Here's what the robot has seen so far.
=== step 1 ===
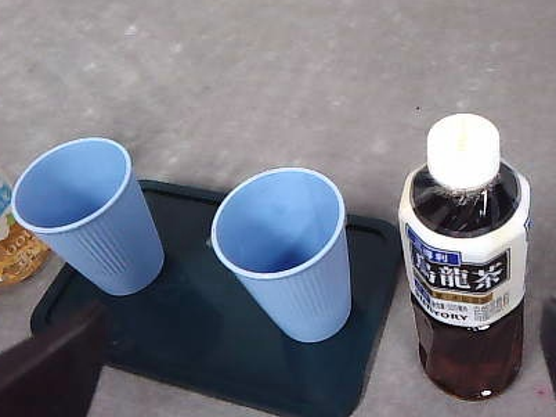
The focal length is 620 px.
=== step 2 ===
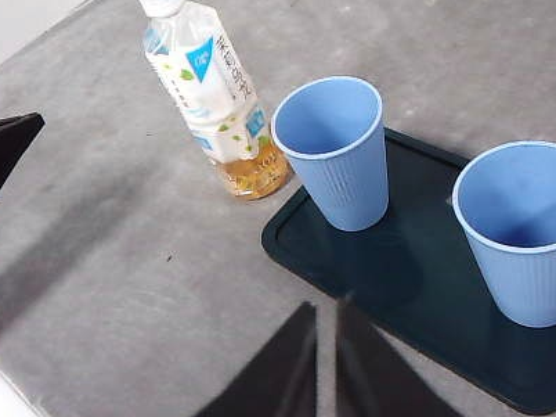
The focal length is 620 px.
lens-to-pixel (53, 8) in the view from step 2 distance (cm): 141
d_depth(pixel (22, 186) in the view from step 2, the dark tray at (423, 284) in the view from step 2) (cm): 22
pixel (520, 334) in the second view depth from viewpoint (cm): 41
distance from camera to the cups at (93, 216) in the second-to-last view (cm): 41
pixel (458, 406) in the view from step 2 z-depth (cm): 40
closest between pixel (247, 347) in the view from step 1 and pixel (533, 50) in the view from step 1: pixel (247, 347) in the view from step 1
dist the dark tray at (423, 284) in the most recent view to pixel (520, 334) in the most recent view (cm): 7
